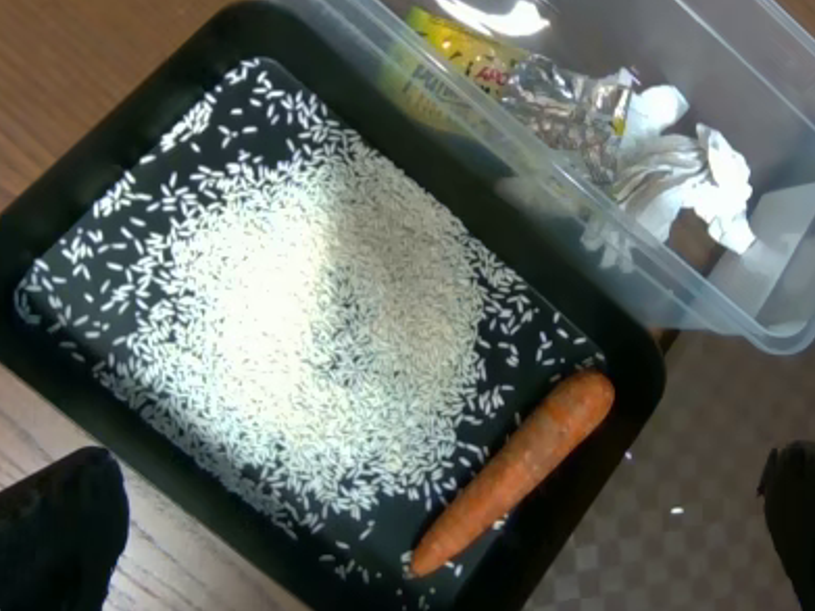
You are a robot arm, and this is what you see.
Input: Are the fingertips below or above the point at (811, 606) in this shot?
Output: The fingertips appear above the point at (811, 606) in the shot.
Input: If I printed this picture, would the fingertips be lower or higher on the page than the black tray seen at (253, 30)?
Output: The fingertips are lower in the picture.
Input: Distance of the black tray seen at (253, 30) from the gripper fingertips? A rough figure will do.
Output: roughly 276 millimetres
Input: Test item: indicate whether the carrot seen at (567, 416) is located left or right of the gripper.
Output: The carrot? right.
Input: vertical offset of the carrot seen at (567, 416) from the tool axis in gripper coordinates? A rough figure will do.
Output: Move 144 millimetres down.
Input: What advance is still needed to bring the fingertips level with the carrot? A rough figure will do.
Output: Close to 182 millimetres.
